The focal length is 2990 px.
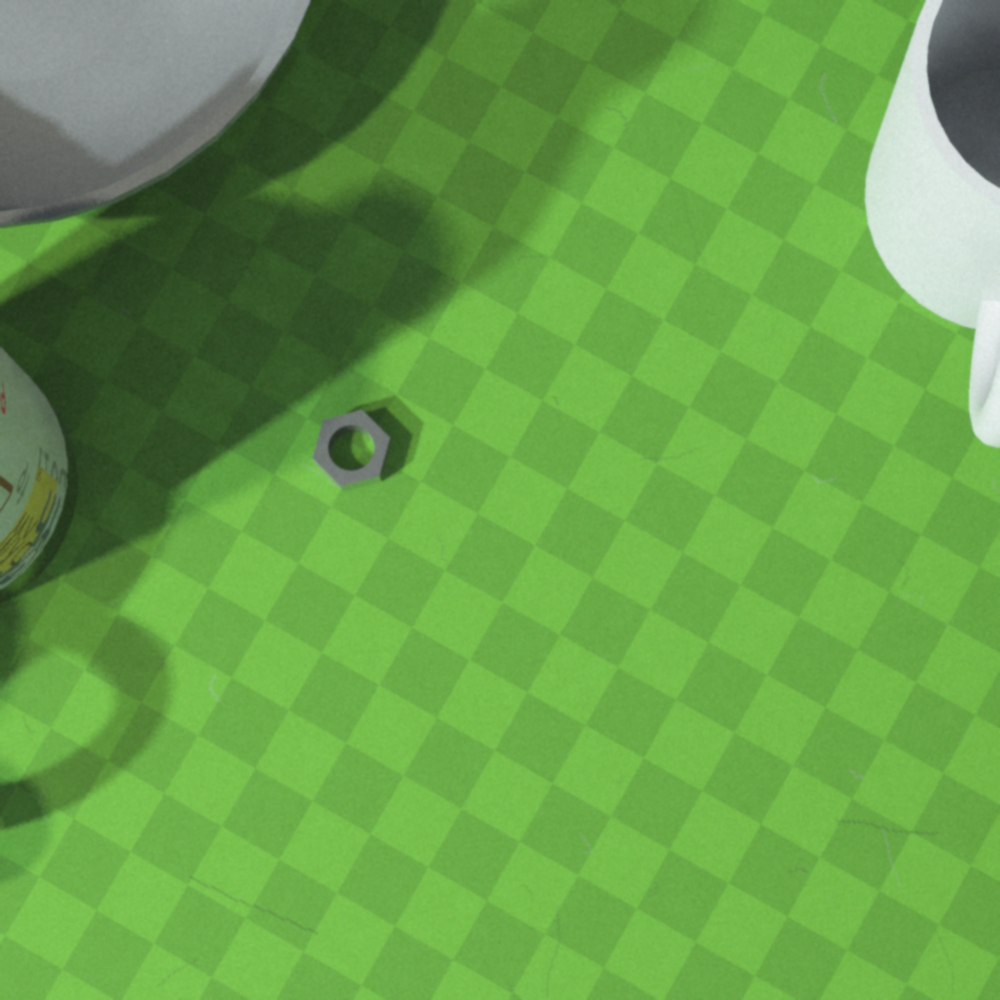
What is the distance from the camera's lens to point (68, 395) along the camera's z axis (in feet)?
2.305

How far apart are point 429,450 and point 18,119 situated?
4.94 inches

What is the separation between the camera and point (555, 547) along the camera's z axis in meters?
0.694

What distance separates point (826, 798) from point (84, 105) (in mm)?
238

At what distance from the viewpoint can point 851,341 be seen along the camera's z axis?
0.699 m

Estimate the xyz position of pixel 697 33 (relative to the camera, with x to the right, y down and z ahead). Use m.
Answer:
(0.047, -0.111, 0.712)

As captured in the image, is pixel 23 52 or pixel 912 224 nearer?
pixel 912 224

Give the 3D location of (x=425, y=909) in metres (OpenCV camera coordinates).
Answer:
(-0.017, 0.093, 0.682)

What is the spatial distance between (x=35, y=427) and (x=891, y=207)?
0.639 feet

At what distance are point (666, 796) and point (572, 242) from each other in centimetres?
13.2

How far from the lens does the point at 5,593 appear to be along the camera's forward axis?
2.257ft

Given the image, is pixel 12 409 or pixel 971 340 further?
pixel 971 340

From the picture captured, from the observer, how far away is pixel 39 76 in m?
0.710

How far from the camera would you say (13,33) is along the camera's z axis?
712mm

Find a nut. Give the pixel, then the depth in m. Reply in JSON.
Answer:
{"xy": [343, 427], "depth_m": 0.692}

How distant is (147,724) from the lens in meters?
0.690

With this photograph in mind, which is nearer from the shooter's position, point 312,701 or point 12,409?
point 12,409

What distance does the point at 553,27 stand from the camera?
71.3cm
